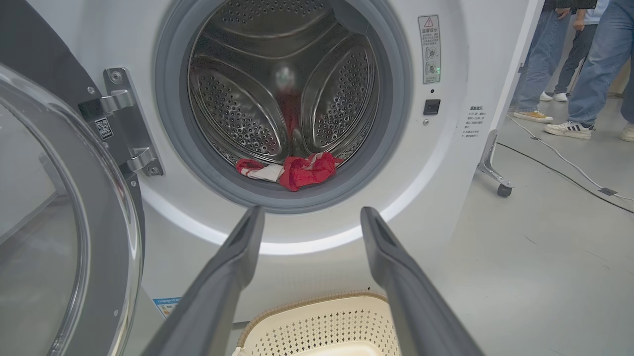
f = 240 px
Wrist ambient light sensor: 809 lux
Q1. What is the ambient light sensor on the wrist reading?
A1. 809 lux

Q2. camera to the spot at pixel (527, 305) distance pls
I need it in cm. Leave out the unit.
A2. 53.8

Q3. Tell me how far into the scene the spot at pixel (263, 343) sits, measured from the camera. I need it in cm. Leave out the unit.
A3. 40.2

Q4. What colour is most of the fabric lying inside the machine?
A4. Red

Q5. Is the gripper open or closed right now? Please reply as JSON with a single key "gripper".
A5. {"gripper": "open"}

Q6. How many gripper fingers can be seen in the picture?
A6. Two fingers

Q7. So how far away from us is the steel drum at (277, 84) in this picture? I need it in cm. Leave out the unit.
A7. 60.2

